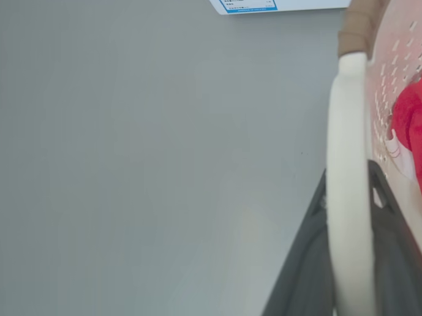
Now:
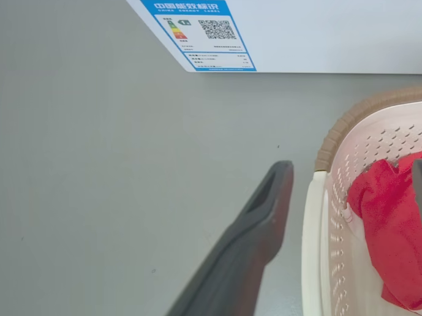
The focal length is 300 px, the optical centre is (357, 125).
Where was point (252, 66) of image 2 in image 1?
[273, 5]
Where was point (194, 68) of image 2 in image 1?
[226, 11]
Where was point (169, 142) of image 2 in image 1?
[210, 77]
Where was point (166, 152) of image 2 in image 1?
[209, 86]
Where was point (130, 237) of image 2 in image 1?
[187, 154]
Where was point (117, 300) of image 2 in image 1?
[183, 202]
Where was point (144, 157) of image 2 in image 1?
[191, 90]
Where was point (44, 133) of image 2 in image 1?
[103, 75]
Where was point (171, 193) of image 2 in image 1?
[216, 118]
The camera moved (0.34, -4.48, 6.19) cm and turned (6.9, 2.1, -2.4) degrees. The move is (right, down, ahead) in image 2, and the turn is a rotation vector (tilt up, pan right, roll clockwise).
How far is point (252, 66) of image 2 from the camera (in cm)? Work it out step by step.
Same point in image 1: (273, 5)
Lens distortion: small
With the camera's turn undone = (273, 5) rotated by (-6.9, -2.1, 2.4) degrees = (269, 41)
Parallax in y = 41 - 66 = -25 px
Pixels from centre = 41 - 125 = -84 px
Depth = (focal length · move down - pixels from centre · move ahead) / parallax = (300 · (-4.48) - (-84) · 6.19) / (-25) = (-1344 - (-519.96)) / (-25) = -824.04 / (-25) = 33.0 cm
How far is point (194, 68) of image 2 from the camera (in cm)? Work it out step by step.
Same point in image 1: (226, 11)
Lens distortion: small
With the camera's turn undone = (226, 11) rotated by (-6.9, -2.1, 2.4) degrees = (222, 44)
Parallax in x = 222 - 194 = 28 px
Pixels from centre = 222 - 357 = -135 px
Depth = (focal length · move right - pixels from centre · move ahead) / parallax = (300 · 0.34 - (-135) · 6.19) / 28 = (102 - (-835.65)) / 28 = 937.65 / 28 = 33.5 cm
